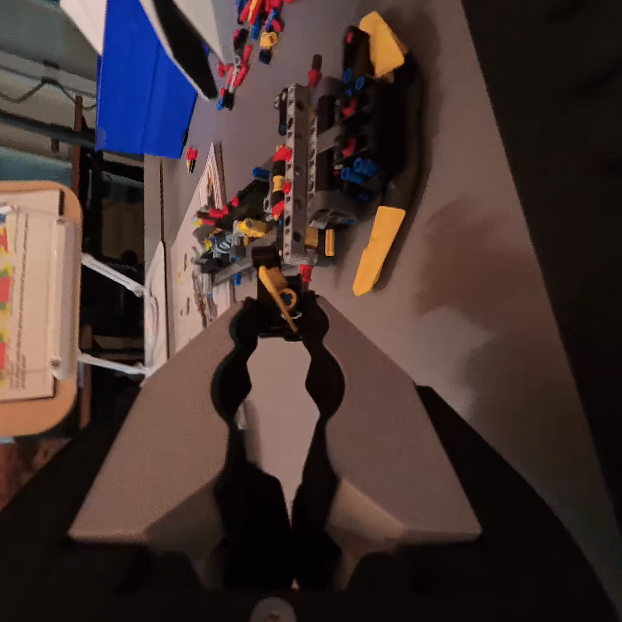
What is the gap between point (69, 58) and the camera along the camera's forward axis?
4.509 m

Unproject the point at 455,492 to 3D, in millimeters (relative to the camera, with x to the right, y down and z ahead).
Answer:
(25, 33, 70)

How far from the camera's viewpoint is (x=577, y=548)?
0.205 feet

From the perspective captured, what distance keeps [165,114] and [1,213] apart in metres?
0.262

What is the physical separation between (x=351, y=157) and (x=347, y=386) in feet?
0.344

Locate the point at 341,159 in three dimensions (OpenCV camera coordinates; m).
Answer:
(0.010, -0.059, 0.166)

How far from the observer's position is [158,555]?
57 mm

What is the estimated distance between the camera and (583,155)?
0.318 ft

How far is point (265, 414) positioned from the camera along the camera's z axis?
260 millimetres

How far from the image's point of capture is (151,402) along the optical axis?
8.6 cm

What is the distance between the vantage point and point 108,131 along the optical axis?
1.534ft

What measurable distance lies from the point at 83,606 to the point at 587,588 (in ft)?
0.236

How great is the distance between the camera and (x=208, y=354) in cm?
10.4

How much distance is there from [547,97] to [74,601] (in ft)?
0.459

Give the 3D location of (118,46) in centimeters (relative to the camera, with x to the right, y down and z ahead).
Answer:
(-19.6, -25.9, 40.6)

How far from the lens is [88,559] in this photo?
54mm

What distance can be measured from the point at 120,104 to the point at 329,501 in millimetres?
514
